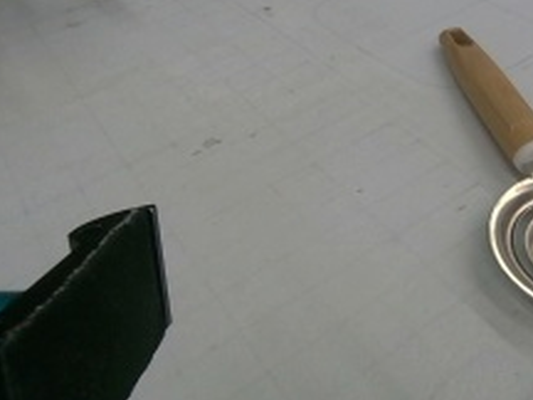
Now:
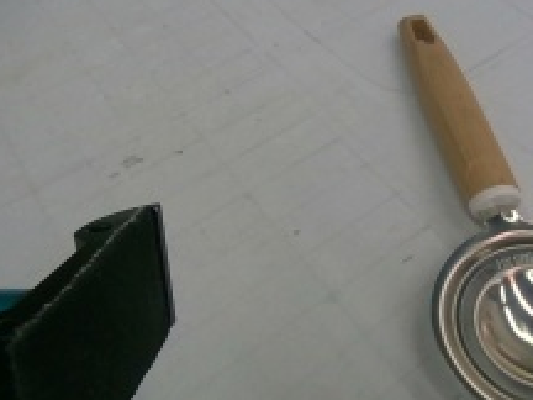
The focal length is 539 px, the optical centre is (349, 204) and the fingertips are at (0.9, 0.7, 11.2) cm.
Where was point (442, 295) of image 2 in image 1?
[495, 225]
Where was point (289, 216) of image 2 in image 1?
[353, 178]
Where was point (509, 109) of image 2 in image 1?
out of view
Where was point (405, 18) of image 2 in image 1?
[445, 30]
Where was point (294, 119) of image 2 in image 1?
[352, 109]
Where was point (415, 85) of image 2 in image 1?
[458, 80]
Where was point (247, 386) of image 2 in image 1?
[323, 306]
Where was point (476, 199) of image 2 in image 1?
[520, 153]
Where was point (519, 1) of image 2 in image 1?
out of view
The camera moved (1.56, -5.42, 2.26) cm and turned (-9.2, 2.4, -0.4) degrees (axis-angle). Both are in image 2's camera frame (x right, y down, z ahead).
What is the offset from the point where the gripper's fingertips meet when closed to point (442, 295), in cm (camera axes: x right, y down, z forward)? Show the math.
Match in image 1: (495, 225)
Lens distortion: small
Without the rotation = (495, 225) rotated by (9.2, -2.4, 0.4) degrees = (472, 139)
Parallax in y = 139 - 295 = -156 px
Pixels from centre = 139 - 204 = -65 px
Depth = (focal length · move down - pixels from centre · move ahead) / parallax = (539 · (-5.42) - (-65) · 2.26) / (-156) = (-2921.38 - (-146.9)) / (-156) = -2774.48 / (-156) = 17.8 cm
Right of the camera = (x - centre x) · depth / focal length = (442 - 349) · 17.8 / 539 = 3.1 cm
Down from the camera = (y - centre y) · depth / focal length = (295 - 204) · 17.8 / 539 = 3.0 cm
From the fingertips = (right, down, depth) - fingertips = (3.1, 3.0, 17.8) - (0.9, 0.7, 11.2) = (2.2, 2.3, 6.6) cm
Between the fingers? no
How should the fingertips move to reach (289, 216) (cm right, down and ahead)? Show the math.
Match in image 1: (353, 178)
Lens distortion: small
Without the rotation = (353, 178) rotated by (9.2, -2.4, 0.4) degrees = (331, 90)
Parallax in y = 90 - 216 = -126 px
Pixels from centre = 90 - 204 = -114 px
Depth = (focal length · move down - pixels from centre · move ahead) / parallax = (539 · (-5.42) - (-114) · 2.26) / (-126) = (-2921.38 - (-257.64)) / (-126) = -2663.74 / (-126) = 21.1 cm
Right of the camera = (x - centre x) · depth / focal length = (289 - 349) · 21.1 / 539 = -2.3 cm
Down from the camera = (y - centre y) · depth / focal length = (216 - 204) · 21.1 / 539 = 0.5 cm
From the fingertips = (right, down, depth) - fingertips = (-2.3, 0.5, 21.1) - (0.9, 0.7, 11.2) = (-3.2, -0.2, 9.9) cm
Between the fingers? no
